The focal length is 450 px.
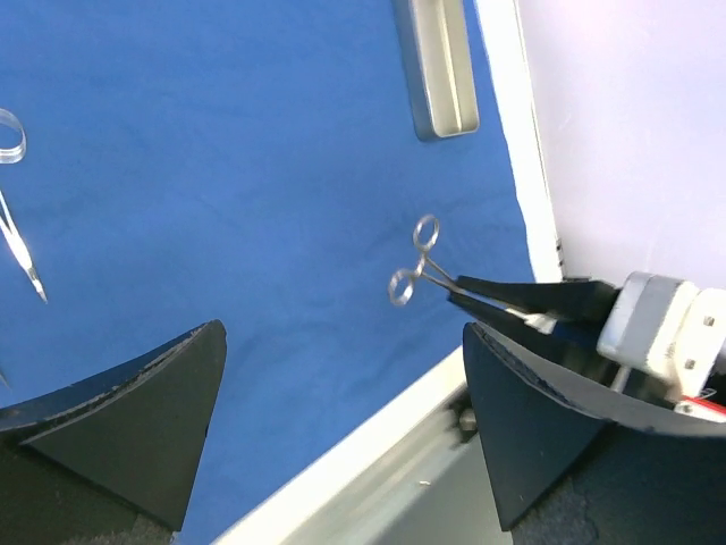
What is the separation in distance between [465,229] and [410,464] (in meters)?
0.31

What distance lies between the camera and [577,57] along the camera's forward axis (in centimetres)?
68.1

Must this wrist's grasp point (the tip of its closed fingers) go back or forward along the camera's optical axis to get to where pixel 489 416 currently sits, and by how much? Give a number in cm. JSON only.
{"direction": "back", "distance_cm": 3.0}

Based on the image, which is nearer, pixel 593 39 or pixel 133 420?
pixel 133 420

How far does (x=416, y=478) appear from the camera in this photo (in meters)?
0.56

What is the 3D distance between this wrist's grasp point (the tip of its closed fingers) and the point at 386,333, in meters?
0.36

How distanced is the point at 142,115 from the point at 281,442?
0.31 m

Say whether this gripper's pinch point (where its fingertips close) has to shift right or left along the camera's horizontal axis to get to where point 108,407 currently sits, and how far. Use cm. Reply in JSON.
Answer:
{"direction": "left", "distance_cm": 4.1}

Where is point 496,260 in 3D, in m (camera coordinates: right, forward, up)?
(0.193, 0.634, 0.024)

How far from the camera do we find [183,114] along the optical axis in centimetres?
36.3

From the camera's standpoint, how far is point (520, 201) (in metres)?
0.68

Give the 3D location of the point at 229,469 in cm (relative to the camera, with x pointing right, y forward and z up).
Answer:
(-11.7, 39.5, -17.1)

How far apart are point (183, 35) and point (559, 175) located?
0.64 metres

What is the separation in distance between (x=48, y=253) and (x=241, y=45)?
235 mm

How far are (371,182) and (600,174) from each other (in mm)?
452

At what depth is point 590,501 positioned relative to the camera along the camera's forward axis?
68 millimetres

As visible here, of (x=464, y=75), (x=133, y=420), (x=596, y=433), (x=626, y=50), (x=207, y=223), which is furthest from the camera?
(x=626, y=50)

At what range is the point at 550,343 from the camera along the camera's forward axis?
0.853 ft

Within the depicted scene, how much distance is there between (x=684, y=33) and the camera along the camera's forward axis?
57.9 centimetres

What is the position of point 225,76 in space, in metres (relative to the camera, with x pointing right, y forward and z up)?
(-0.117, 0.384, 0.174)

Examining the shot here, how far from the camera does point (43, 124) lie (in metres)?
0.30

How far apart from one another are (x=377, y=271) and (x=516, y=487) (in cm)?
40.0

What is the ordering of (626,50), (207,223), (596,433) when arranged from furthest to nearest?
(626,50) → (207,223) → (596,433)

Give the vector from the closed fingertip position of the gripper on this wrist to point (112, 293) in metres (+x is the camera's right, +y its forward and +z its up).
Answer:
(-0.181, 0.183, 0.005)

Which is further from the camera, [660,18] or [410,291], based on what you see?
[660,18]

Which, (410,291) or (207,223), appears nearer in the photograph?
(207,223)

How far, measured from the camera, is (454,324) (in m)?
0.58
